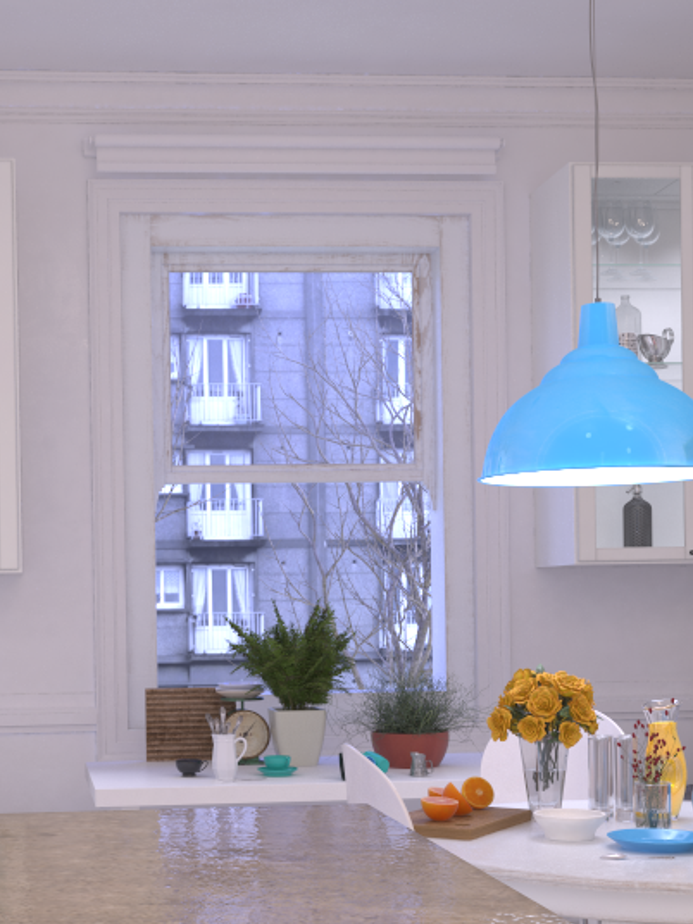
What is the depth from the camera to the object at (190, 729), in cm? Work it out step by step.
Opposite edges: (145, 709), (235, 709)
Physical size parallel to the image plane ≈ 29.5 cm
Apparent size = 235 - 145 = 90 px
Focal length ≈ 1530 px
Depth = focal length * physical size / apparent size = 1530 * 29.5 / 90 = 501.5 cm
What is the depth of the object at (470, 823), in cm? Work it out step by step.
Opposite edges: (412, 823), (530, 819)
Physical size parallel to the image plane ≈ 26.1 cm
Apparent size = sqrt((530 - 412)^2 + (823 - 819)^2) = 118 px
Depth = focal length * physical size / apparent size = 1530 * 26.1 / 118 = 338.4 cm
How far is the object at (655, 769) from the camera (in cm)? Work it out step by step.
Opposite edges: (653, 700), (663, 825)
Physical size parallel to the image plane ≈ 26.5 cm
Apparent size = sqrt((663 - 653)^2 + (825 - 700)^2) = 125 px
Depth = focal length * physical size / apparent size = 1530 * 26.5 / 125 = 324.4 cm
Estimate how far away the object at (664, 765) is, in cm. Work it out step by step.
Opposite edges: (670, 699), (670, 817)
Physical size parallel to the image plane ≈ 26.6 cm
Apparent size = 817 - 699 = 118 px
Depth = focal length * physical size / apparent size = 1530 * 26.6 / 118 = 344.9 cm
